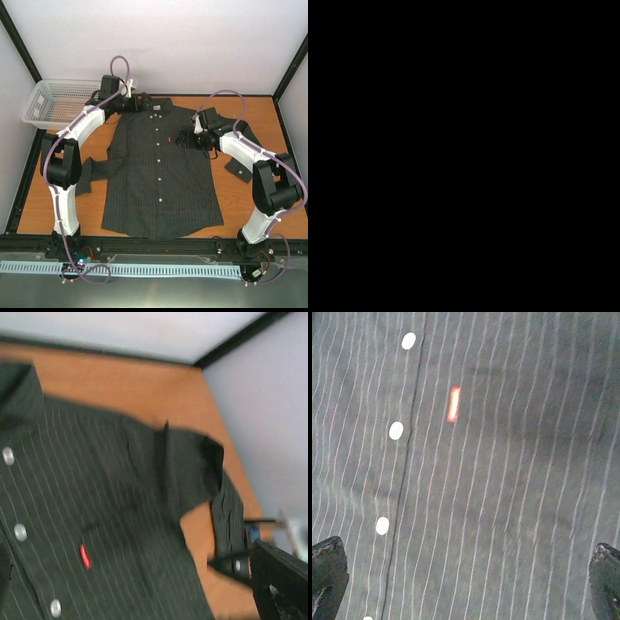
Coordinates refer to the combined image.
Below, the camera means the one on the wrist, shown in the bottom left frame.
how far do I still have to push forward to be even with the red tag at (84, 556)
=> approximately 0.141 meters
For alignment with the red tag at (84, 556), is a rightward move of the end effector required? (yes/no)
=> no
